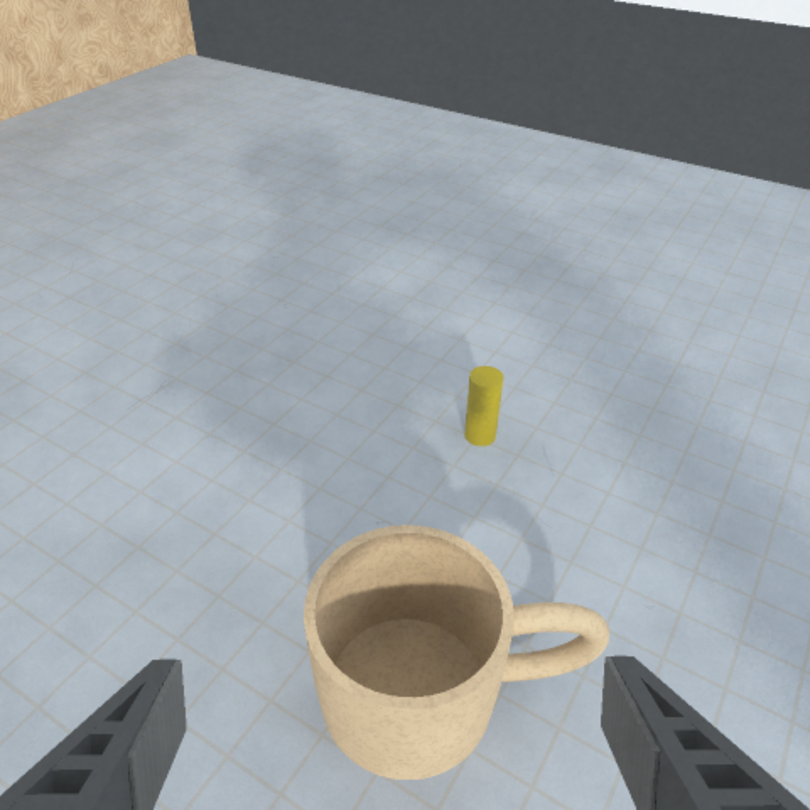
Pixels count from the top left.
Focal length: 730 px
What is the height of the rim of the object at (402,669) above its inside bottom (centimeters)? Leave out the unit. 5.5
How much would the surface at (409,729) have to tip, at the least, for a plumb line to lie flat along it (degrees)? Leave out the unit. 1
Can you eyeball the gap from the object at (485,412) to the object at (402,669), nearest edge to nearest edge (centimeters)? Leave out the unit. 10.7
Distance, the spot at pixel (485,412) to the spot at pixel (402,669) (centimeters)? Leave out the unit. 13.8
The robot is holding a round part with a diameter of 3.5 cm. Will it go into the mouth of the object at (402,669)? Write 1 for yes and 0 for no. 1
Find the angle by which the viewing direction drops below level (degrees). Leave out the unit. 41
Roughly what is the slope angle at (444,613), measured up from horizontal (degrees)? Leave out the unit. 87
